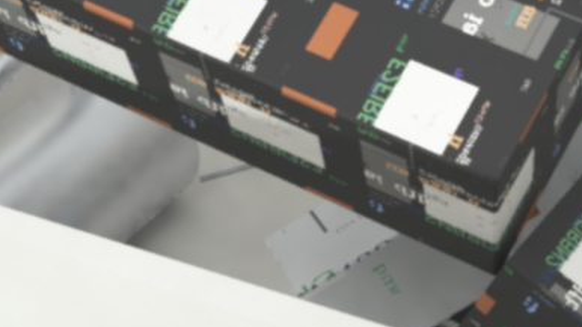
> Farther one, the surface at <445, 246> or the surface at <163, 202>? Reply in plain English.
Of the surface at <445, 246> and the surface at <163, 202>, the one with the larger depth is the surface at <163, 202>.
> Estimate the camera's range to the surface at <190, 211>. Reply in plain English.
The distance between the lens and the surface at <190, 211> is 662 mm.
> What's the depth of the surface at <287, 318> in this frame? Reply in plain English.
Measured from the camera, the surface at <287, 318> is 244 mm away.
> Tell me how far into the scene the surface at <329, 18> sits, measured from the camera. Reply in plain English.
As far as I can tell, the surface at <329, 18> is 369 mm from the camera.
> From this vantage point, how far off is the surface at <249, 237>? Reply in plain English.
From the lens, the surface at <249, 237> is about 640 mm away.
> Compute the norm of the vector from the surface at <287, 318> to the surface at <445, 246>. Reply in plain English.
From the surface at <287, 318> to the surface at <445, 246> it is 153 mm.
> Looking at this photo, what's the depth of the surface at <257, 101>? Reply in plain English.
The camera is separated from the surface at <257, 101> by 376 mm.
